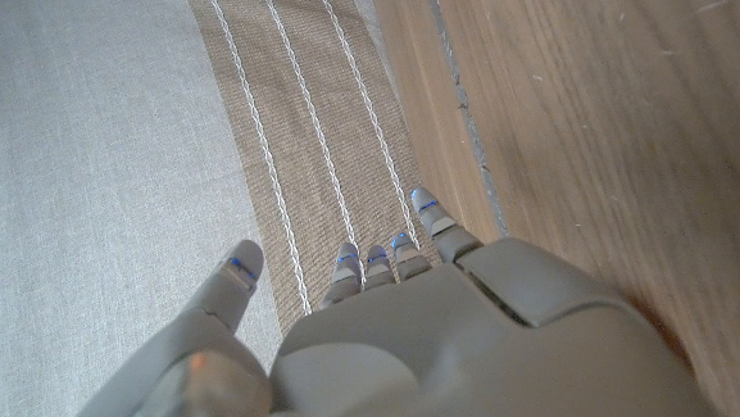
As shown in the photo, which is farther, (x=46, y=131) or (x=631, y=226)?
(x=46, y=131)

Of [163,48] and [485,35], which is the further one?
[163,48]

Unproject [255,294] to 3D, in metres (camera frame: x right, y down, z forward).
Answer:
(-0.187, 0.130, 0.465)

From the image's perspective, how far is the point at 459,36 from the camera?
240 mm

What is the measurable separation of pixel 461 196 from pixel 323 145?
11.42 inches

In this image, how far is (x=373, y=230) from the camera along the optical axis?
1.585 ft

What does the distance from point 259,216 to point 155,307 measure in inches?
8.54

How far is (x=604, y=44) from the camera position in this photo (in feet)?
0.399

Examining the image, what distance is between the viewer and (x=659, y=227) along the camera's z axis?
0.117 m

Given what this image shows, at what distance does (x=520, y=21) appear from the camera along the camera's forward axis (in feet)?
0.551

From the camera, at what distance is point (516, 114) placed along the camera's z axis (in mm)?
190

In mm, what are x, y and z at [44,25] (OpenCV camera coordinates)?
(-666, -344, 584)

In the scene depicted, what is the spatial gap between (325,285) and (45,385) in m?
0.469

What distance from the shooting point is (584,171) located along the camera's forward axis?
0.484ft

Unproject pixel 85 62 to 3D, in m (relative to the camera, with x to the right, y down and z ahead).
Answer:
(-0.565, -0.266, 0.566)

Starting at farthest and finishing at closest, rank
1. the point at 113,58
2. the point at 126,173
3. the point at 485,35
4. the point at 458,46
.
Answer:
the point at 113,58 → the point at 126,173 → the point at 458,46 → the point at 485,35

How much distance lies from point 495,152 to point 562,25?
0.302ft

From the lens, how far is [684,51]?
96 millimetres

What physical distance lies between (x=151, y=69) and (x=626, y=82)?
0.718 m

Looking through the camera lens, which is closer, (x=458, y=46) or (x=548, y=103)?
(x=548, y=103)

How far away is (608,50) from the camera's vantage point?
121 mm

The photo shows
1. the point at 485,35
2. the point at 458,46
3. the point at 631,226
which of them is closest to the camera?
the point at 631,226

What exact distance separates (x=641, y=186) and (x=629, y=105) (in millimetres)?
31
